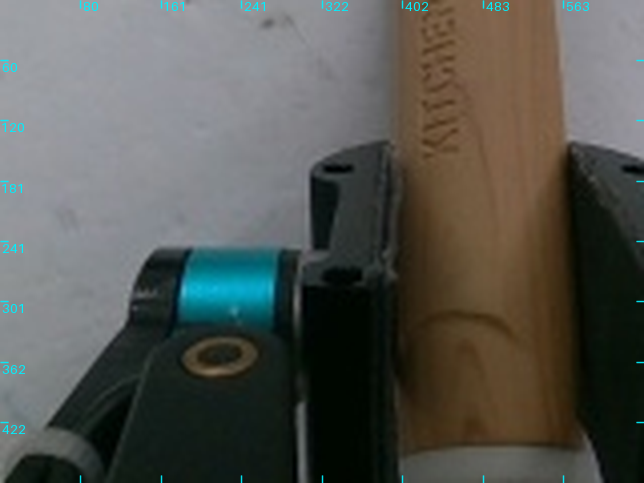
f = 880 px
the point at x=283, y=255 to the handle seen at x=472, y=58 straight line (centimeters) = 3.0
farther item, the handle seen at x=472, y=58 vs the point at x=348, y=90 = point at x=348, y=90
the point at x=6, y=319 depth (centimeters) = 12.2
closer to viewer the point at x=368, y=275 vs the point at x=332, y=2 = point at x=368, y=275
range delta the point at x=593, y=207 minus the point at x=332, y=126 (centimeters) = -4.2
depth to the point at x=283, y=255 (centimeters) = 8.4
